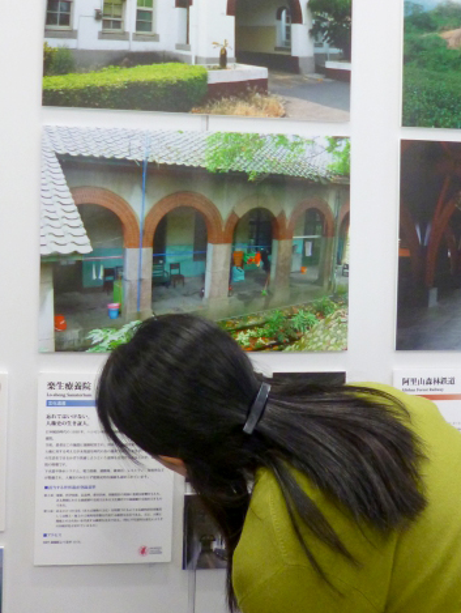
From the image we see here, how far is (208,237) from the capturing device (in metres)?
1.41

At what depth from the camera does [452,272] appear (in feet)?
4.95

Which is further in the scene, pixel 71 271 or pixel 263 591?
pixel 71 271

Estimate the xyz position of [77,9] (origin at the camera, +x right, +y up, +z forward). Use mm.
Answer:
(-295, 573, 1358)

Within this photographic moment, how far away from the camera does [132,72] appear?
1378 mm

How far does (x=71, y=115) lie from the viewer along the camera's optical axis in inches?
53.8

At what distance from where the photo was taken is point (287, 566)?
820 millimetres

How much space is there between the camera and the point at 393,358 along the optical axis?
1.49m

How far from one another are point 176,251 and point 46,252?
25 cm

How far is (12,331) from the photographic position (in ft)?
4.50

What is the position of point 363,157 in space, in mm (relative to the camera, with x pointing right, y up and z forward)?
(277, 309, 1464)

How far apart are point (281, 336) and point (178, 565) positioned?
20.2 inches

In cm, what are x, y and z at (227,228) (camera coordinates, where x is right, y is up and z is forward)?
(-1, 16, 142)

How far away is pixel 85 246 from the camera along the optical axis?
1.37 metres

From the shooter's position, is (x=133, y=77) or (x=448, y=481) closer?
(x=448, y=481)

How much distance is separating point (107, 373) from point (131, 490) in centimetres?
56

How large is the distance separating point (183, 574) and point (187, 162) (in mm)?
836

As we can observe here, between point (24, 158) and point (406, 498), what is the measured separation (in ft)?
3.15

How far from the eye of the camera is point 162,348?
2.94 feet

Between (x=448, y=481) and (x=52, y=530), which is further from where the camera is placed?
(x=52, y=530)

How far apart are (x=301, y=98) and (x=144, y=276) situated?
1.58ft
